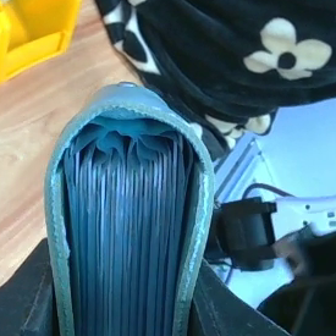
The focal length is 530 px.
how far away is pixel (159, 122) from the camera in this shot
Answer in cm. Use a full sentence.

The depth of pixel (159, 122) is 10.2 centimetres.

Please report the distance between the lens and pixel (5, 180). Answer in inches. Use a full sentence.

Measured from the camera, pixel (5, 180) is 19.8 inches away.

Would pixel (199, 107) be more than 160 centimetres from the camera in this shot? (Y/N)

N.

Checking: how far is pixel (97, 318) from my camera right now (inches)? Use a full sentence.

From where the picture was taken, pixel (97, 318) is about 4.3 inches away.

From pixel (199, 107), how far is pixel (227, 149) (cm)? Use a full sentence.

The distance separating pixel (199, 107) and pixel (227, 149) is roughly 12.4 centimetres.

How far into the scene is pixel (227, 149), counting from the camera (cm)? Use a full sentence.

The depth of pixel (227, 149) is 86.1 centimetres.

